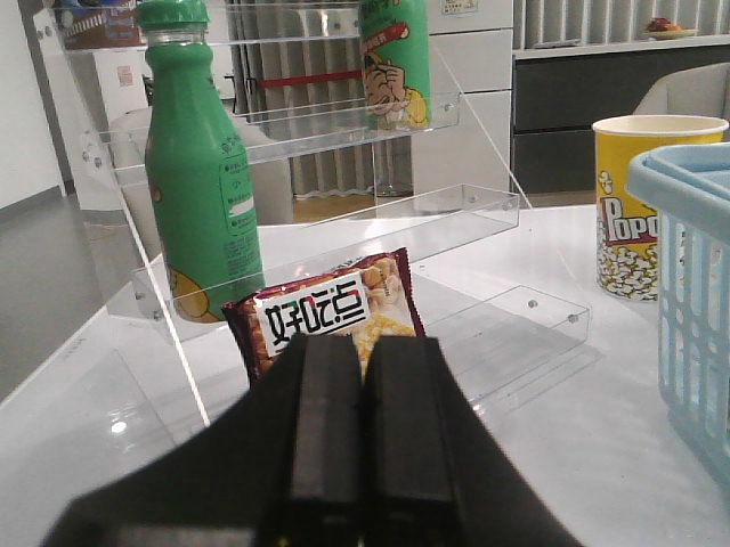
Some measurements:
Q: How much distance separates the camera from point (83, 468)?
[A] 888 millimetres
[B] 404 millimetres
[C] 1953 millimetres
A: [B]
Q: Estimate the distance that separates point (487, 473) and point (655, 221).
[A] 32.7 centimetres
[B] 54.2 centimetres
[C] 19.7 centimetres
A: [B]
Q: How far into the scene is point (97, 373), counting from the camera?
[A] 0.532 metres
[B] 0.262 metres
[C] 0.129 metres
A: [A]
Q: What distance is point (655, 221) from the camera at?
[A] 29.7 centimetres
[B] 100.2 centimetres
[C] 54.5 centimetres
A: [C]
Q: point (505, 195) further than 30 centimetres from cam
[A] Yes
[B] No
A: [A]
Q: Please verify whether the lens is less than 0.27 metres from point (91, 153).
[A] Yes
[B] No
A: [B]
